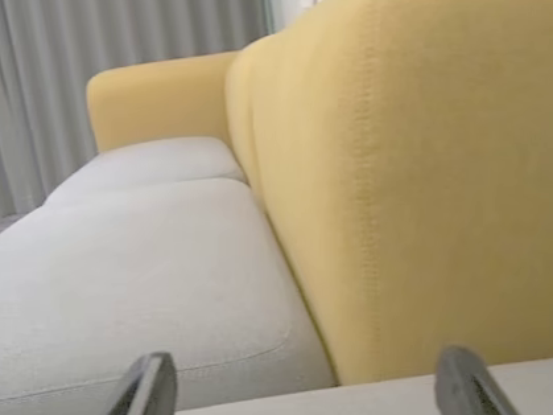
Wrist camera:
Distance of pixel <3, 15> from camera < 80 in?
no
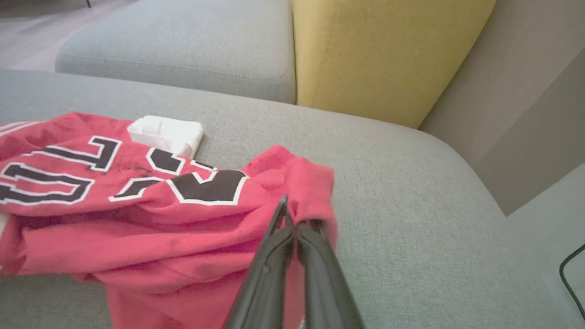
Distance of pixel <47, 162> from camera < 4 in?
no
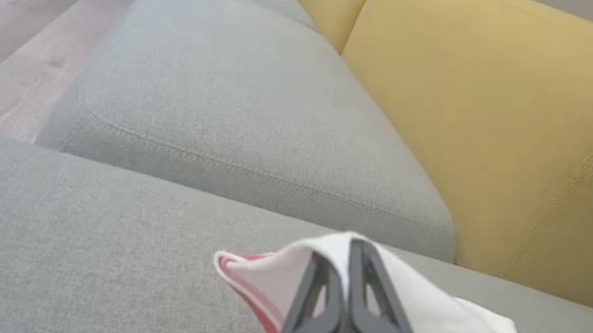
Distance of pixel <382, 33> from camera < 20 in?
no
